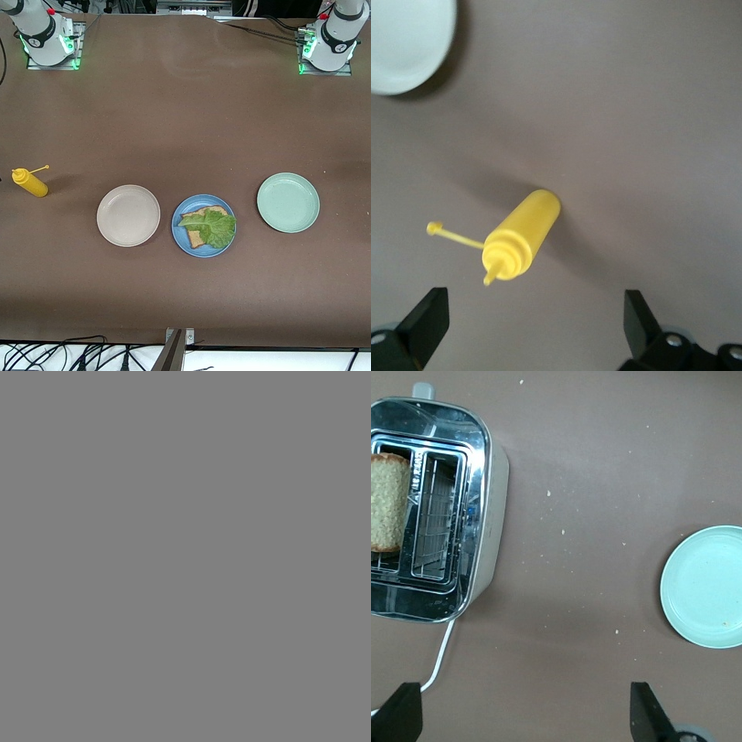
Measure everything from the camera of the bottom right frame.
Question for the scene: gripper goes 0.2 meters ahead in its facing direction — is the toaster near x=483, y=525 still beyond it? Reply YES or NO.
YES
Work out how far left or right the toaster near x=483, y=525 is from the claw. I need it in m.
Maybe 0.065 meters to the left.
